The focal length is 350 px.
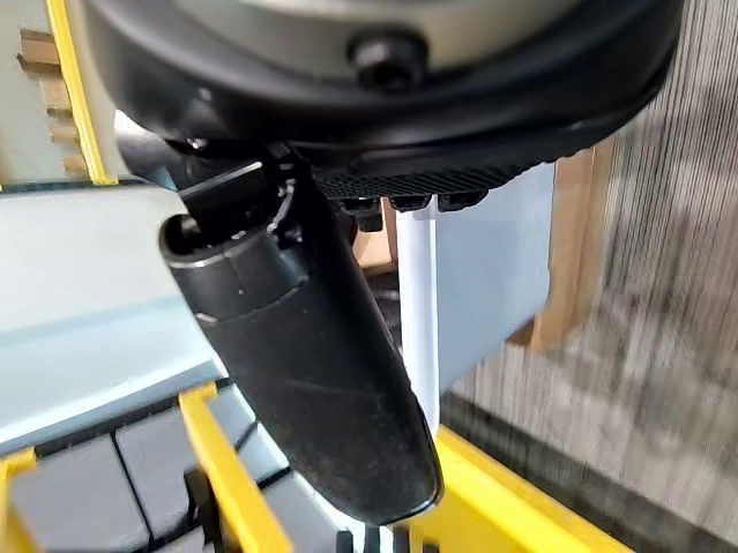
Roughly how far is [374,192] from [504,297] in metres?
0.364

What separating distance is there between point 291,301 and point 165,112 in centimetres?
3.4

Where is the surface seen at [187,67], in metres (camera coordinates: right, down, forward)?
(-0.023, -0.026, 0.045)

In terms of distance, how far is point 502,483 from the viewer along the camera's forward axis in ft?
1.952

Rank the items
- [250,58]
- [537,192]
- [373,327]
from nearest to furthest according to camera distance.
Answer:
[250,58], [373,327], [537,192]

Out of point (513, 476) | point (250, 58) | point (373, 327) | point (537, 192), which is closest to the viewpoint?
point (250, 58)

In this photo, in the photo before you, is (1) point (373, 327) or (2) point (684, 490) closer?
(1) point (373, 327)

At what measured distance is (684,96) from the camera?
0.446 metres

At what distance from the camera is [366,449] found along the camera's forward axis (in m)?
0.081

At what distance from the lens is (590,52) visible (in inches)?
1.67

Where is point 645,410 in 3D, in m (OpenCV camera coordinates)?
(0.439, 0.214, 0.551)

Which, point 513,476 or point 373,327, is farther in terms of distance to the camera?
point 513,476

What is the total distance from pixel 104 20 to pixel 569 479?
0.875 m

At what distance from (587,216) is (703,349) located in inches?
9.43

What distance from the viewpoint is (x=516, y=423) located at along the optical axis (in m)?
0.741

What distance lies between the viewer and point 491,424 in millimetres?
796

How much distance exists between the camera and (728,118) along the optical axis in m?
0.419

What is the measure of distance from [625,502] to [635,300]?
37.1cm

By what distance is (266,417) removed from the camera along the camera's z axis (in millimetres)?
74

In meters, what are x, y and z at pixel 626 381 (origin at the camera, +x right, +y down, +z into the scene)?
(0.416, 0.171, 0.563)

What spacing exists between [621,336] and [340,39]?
0.666m

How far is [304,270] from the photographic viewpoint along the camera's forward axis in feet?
0.207

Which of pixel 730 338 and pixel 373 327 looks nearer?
pixel 373 327
